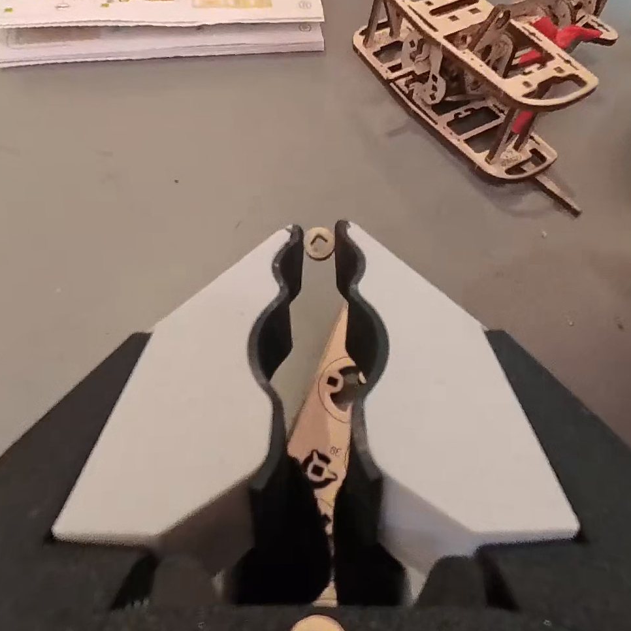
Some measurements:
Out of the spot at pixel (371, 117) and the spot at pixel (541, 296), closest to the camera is the spot at pixel (541, 296).
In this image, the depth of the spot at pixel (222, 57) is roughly 27.2 centimetres.
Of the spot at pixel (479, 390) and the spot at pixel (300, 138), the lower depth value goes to the spot at pixel (479, 390).
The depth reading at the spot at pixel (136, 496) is 7.0 centimetres.
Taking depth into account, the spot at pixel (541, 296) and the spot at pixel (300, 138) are 13.2 centimetres apart.
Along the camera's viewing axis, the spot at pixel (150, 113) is 24.9 centimetres out.
